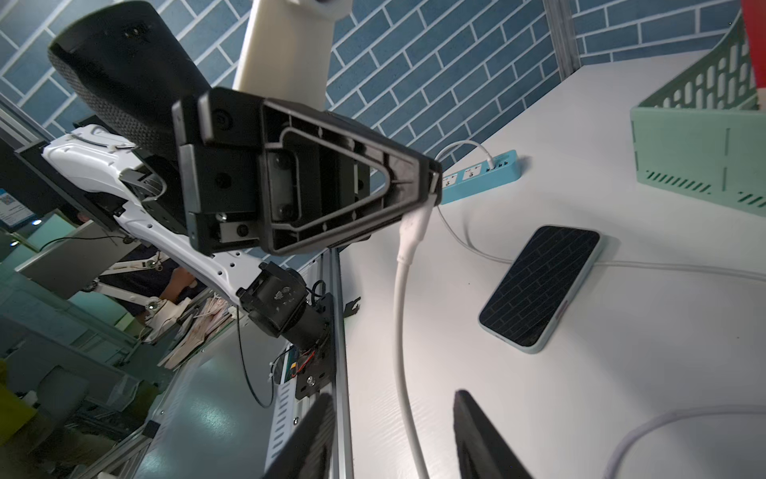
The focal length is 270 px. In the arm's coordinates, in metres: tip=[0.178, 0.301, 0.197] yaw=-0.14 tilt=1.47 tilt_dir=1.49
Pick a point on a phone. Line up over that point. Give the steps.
Phone: pixel (522, 311)
Where the gripper would land: below the image
Offset right in the image ≈ 0.062 m
Offset up in the image ≈ 0.151 m
Image right, in the arm's axes = (cos(yaw), sin(yaw)) = (cos(-0.14), sin(-0.14)) = (0.990, -0.140)
Image up, in the arm's axes = (-sin(yaw), cos(yaw)) = (0.140, 0.990)
Move = offset right × image right + offset up × image up = 0.062 × (0.990, -0.140) + 0.151 × (0.140, 0.990) = (0.083, 0.141) m
Goal = tip + move = (0.178, 0.301) + (0.083, 0.141) = (0.261, 0.442) m
Distance to move = √(0.083² + 0.141²) = 0.164 m
Already lined up (within 0.02 m)? 0.164 ≥ 0.02, so no
